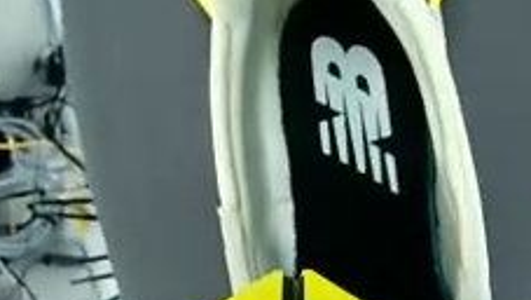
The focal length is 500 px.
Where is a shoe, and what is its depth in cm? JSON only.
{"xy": [347, 183], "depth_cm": 19.0}
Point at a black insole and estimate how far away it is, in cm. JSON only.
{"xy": [352, 101], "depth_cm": 18.5}
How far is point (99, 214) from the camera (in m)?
0.252
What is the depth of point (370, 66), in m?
0.180
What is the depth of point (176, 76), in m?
0.239
